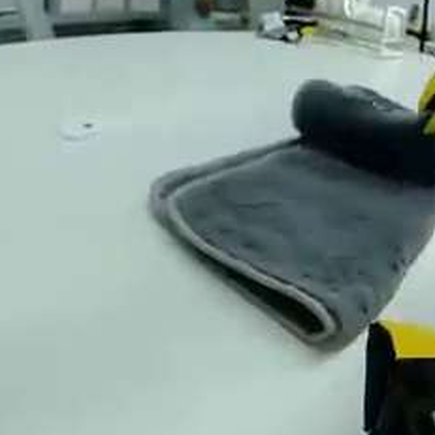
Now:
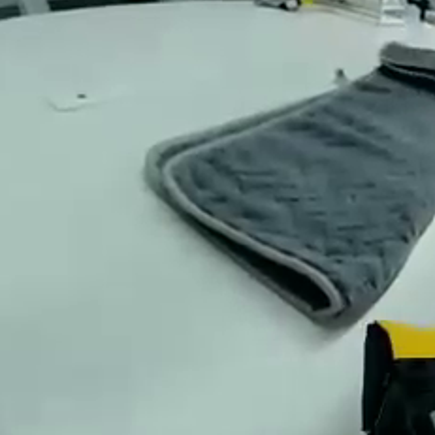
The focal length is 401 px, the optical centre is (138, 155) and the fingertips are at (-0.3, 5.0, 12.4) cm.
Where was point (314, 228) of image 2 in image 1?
[310, 258]
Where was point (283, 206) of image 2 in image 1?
[281, 236]
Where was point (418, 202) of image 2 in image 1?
[410, 234]
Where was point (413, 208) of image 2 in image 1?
[405, 239]
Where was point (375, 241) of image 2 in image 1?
[368, 271]
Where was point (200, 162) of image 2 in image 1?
[202, 194]
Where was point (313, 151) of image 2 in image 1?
[311, 185]
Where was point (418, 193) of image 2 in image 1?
[411, 225]
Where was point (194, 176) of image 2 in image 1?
[197, 207]
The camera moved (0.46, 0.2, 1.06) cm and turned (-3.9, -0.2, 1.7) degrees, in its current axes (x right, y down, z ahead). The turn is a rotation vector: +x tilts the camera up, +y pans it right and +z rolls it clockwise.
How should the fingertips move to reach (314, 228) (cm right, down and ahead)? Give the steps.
Match in image 1: (310, 258)
Lens distortion: too large to triangulate
Estimated depth ≈ 20.2 cm
Right of the camera ≈ 9.6 cm
Down from the camera ≈ 4.0 cm
Offset = (right, down, depth) − fingertips = (9.6, 4.0, 20.2) − (-0.3, 5.0, 12.4) = (9.9, -1.0, 7.8) cm
If I closed now, would that point be between the fingertips? no
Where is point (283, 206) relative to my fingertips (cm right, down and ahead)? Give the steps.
Match in image 1: (281, 236)
Lens distortion: too large to triangulate
Estimated depth ≈ 22.0 cm
Right of the camera ≈ 8.3 cm
Down from the camera ≈ 2.9 cm
Offset = (right, down, depth) − fingertips = (8.3, 2.9, 22.0) − (-0.3, 5.0, 12.4) = (8.6, -2.1, 9.6) cm
If I closed now, would that point be between the fingertips? no
